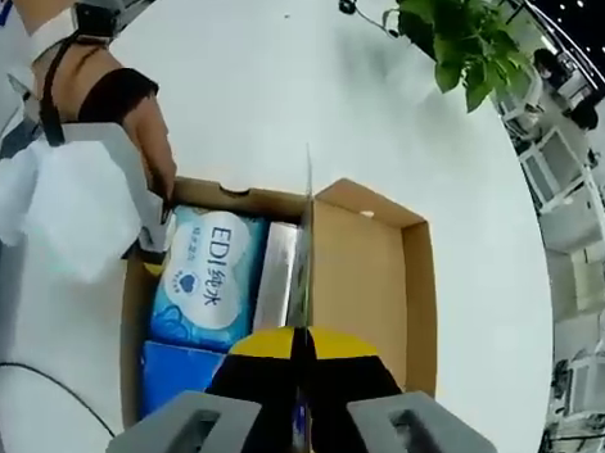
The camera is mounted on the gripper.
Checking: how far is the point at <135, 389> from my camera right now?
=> ~17.5 cm
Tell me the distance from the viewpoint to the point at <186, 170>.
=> ~32.1 cm
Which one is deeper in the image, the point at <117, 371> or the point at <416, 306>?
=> the point at <416, 306>
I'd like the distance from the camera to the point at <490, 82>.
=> ~36.6 cm
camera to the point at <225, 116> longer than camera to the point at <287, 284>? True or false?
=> true
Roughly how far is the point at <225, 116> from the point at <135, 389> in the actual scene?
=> ~36.9 cm
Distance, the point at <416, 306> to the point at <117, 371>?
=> ~35.2 cm
